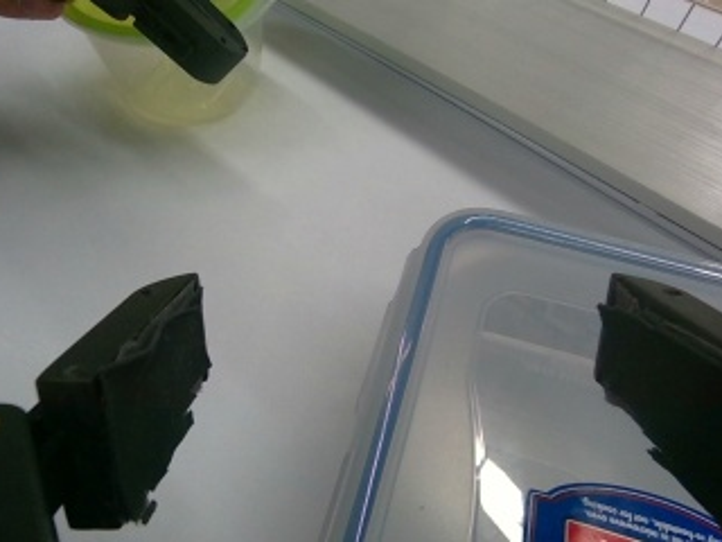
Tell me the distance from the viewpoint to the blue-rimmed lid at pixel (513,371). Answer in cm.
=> About 19.6 centimeters from the camera.
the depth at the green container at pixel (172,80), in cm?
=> About 29.4 centimeters from the camera.
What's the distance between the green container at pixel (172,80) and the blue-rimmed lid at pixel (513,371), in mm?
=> Approximately 254 millimeters.
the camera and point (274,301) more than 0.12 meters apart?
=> yes
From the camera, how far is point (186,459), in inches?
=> About 6.9 inches from the camera.
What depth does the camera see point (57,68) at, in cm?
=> 29.7 centimeters or so.
